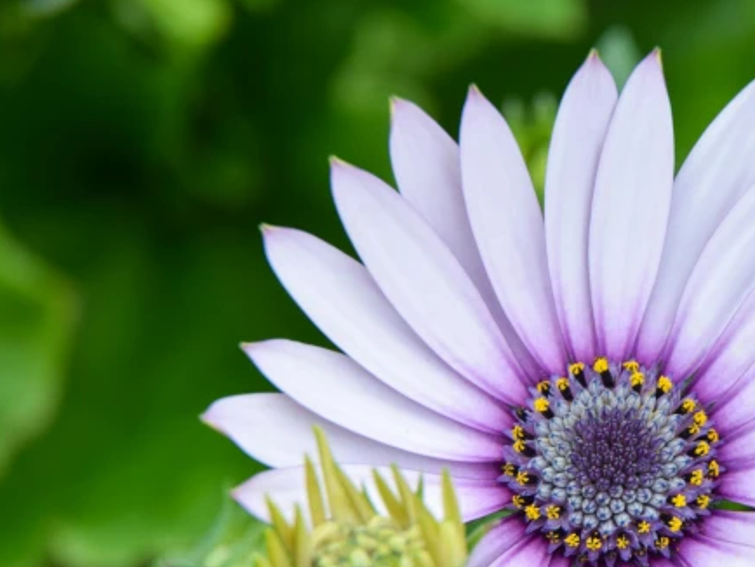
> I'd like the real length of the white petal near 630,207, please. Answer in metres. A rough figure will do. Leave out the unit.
0.02
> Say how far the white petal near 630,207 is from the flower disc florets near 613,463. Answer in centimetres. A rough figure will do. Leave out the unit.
2
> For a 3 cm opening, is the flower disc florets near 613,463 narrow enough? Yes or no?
Yes.
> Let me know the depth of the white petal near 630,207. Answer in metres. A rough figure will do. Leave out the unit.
0.17
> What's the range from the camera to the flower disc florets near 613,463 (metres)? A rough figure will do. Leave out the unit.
0.18
